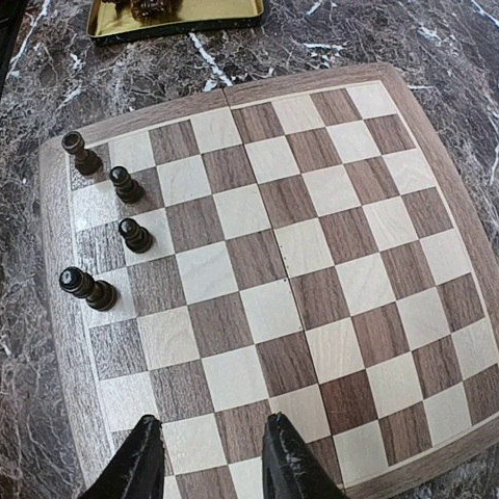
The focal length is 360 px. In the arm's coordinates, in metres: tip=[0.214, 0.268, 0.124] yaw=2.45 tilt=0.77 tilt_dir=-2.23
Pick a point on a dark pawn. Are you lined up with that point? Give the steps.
Dark pawn: at (88, 163)
Where the gripper would land if lowered straight down: (219, 401)
Error right in the picture ≈ -0.084 m
Error up in the picture ≈ 0.144 m
Picture right, in the arm's axes = (cos(yaw), sin(yaw)) = (cos(2.45), sin(2.45)) = (-0.770, 0.638)
Picture up, in the arm's axes = (-sin(yaw), cos(yaw)) = (-0.638, -0.770)
Move = error right × picture right + error up × picture up = -0.084 × (-0.770, 0.638) + 0.144 × (-0.638, -0.770) = (-0.027, -0.164) m
Target = tip + move = (0.214, 0.268) + (-0.027, -0.164) = (0.187, 0.104) m
Length of the move = √((-0.027)² + (-0.164)²) = 0.166 m
Lined up (within 0.02 m)? 0.166 ≥ 0.02, so no
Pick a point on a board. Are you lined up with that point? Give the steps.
Board: at (317, 283)
Where the gripper would land if lowered straight down: (219, 401)
Error right in the picture ≈ 0.055 m
Error up in the picture ≈ 0.064 m
Picture right, in the arm's axes = (cos(yaw), sin(yaw)) = (cos(2.45), sin(2.45)) = (-0.770, 0.638)
Picture up, in the arm's axes = (-sin(yaw), cos(yaw)) = (-0.638, -0.770)
Move = error right × picture right + error up × picture up = 0.055 × (-0.770, 0.638) + 0.064 × (-0.638, -0.770) = (-0.083, -0.014) m
Target = tip + move = (0.214, 0.268) + (-0.083, -0.014) = (0.131, 0.254) m
Length of the move = √((-0.083)² + (-0.014)²) = 0.084 m
Lined up (within 0.02 m)? 0.084 ≥ 0.02, so no
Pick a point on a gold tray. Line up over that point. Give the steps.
Gold tray: at (111, 25)
Where the gripper would land if lowered straight down: (219, 401)
Error right in the picture ≈ -0.107 m
Error up in the picture ≈ 0.341 m
Picture right, in the arm's axes = (cos(yaw), sin(yaw)) = (cos(2.45), sin(2.45)) = (-0.770, 0.638)
Picture up, in the arm's axes = (-sin(yaw), cos(yaw)) = (-0.638, -0.770)
Move = error right × picture right + error up × picture up = -0.107 × (-0.770, 0.638) + 0.341 × (-0.638, -0.770) = (-0.135, -0.331) m
Target = tip + move = (0.214, 0.268) + (-0.135, -0.331) = (0.079, -0.063) m
Length of the move = √((-0.135)² + (-0.331)²) = 0.357 m
Lined up before moving (within 0.02 m)? 0.357 ≥ 0.02, so no
